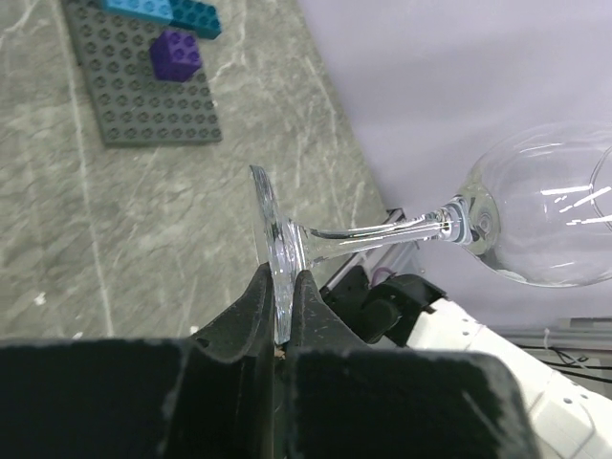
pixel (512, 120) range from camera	22 inches
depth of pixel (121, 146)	14 inches
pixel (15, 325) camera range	11 inches
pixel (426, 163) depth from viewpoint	25 inches
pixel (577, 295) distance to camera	25 inches
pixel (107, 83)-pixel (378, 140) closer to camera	pixel (107, 83)
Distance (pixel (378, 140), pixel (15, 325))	22 inches
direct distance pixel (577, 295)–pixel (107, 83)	29 inches
